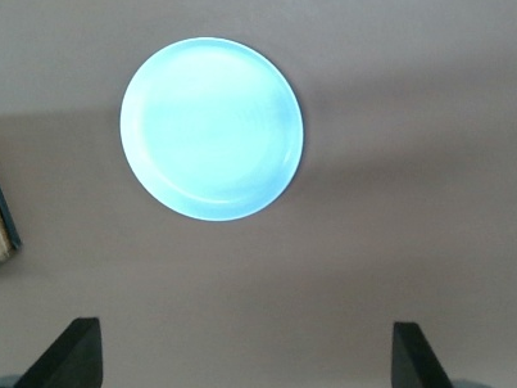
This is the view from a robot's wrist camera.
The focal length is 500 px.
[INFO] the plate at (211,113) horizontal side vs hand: left
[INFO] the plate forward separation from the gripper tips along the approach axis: 35 cm
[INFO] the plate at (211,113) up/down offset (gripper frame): 6 cm up
